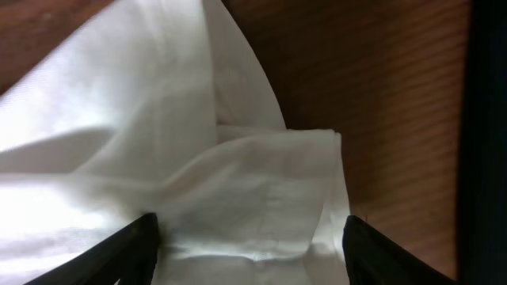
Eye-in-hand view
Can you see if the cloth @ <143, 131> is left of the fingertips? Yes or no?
yes
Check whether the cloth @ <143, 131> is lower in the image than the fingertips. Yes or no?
No.
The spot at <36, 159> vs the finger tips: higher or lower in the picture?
In the picture, the spot at <36, 159> appears higher than the finger tips.
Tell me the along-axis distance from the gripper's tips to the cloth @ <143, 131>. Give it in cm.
About 1.5 centimeters along the axis.
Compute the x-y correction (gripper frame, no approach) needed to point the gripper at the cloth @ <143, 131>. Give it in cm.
The gripper should go 3.9 centimeters to the left and 3.5 centimeters up.
